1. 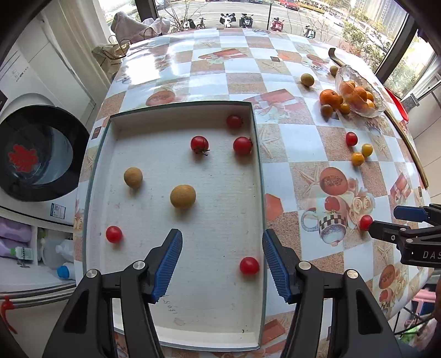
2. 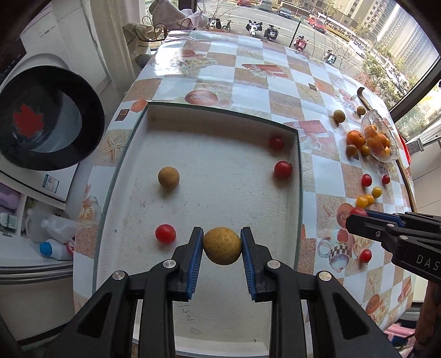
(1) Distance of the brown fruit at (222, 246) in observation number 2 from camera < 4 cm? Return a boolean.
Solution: False
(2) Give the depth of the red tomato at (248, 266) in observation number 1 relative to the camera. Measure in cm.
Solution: Approx. 15.8 cm
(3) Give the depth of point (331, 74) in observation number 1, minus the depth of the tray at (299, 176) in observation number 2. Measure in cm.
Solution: 9.0 cm
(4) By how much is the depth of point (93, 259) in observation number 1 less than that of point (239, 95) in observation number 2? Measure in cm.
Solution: 9.9 cm
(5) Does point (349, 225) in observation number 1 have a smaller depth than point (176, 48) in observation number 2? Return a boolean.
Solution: True
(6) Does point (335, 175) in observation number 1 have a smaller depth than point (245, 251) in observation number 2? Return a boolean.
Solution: False
